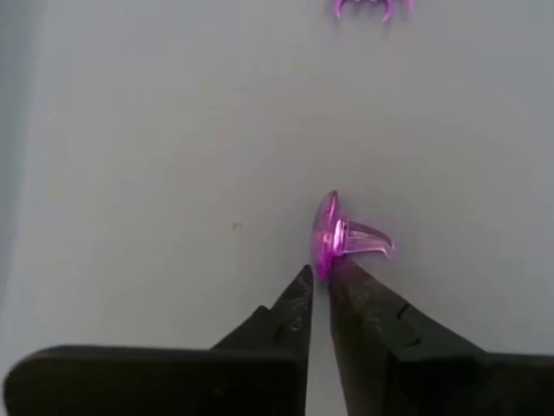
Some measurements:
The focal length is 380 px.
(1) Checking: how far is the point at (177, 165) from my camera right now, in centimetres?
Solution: roughly 11.4 cm
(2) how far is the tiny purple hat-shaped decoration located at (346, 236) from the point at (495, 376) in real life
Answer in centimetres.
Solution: roughly 7.0 cm
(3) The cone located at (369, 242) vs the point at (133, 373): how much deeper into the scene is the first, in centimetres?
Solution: roughly 6.8 cm
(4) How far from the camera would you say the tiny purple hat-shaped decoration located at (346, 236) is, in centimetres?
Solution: roughly 10.3 cm
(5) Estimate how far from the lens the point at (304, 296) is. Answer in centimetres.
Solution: roughly 7.7 cm
